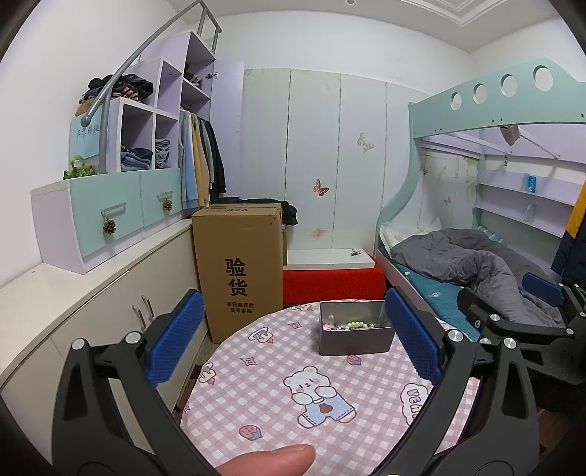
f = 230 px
What is the depth value of the box at (353,339) (cm)? Tell me briefly.

Approximately 36.0 cm.

What's the range from the camera to the surface at (356,411) (cm)? Tell me briefly.

Roughly 24.5 cm.

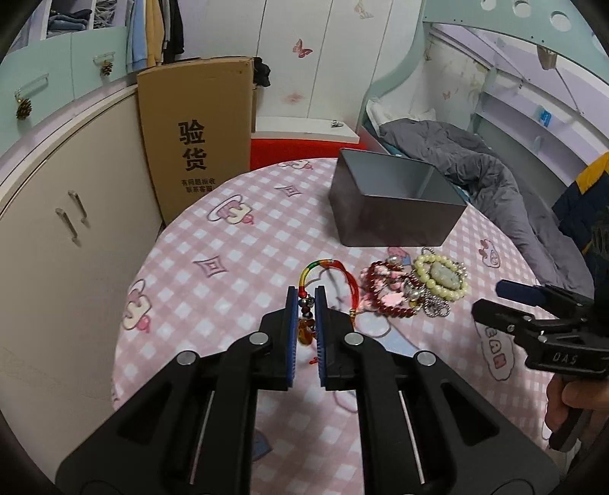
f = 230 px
What is the depth value of the cardboard carton at (196,130) (cm)? Tell me briefly.

Approximately 75.0 cm.

What's the range from the camera to the grey quilt at (457,160) (cm)? Tell me briefly.

Roughly 101.2 cm.

